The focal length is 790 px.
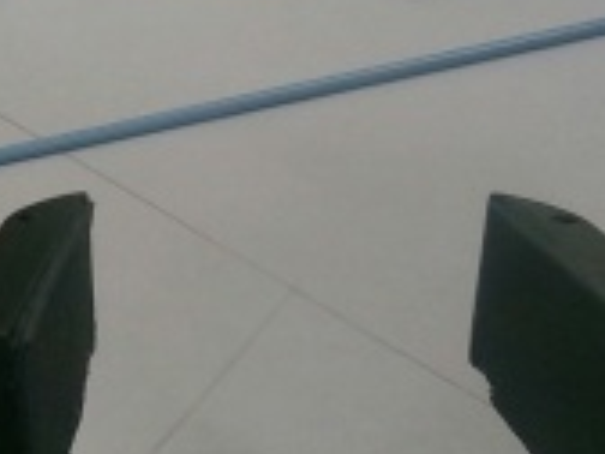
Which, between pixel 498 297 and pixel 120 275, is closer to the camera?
pixel 498 297

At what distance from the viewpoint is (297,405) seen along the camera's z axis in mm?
172

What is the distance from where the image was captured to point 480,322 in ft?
0.345

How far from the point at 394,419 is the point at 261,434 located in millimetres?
28

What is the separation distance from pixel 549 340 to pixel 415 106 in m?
0.145

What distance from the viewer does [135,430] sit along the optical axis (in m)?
0.169

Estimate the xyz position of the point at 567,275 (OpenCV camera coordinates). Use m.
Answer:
(0.027, 0.005, 0.085)

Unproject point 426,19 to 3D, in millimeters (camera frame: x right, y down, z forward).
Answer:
(38, -64, 248)

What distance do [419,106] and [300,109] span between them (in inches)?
1.31

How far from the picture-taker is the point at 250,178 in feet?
0.694

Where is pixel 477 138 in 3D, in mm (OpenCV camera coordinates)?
(46, -24, 217)

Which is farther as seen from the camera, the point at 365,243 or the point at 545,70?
the point at 545,70

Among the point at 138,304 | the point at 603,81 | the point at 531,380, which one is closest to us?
the point at 531,380

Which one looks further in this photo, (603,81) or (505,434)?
(603,81)

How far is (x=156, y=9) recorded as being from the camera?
0.257 m

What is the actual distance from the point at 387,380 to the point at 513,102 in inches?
3.65

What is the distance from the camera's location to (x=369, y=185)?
0.684 feet

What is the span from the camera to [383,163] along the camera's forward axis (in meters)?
0.213

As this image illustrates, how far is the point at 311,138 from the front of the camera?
0.719ft

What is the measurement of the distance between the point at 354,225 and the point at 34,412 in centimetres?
13.6

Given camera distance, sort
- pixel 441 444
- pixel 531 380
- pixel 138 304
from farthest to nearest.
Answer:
pixel 138 304
pixel 441 444
pixel 531 380

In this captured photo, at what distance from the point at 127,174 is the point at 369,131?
0.223ft

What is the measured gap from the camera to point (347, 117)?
22.4cm
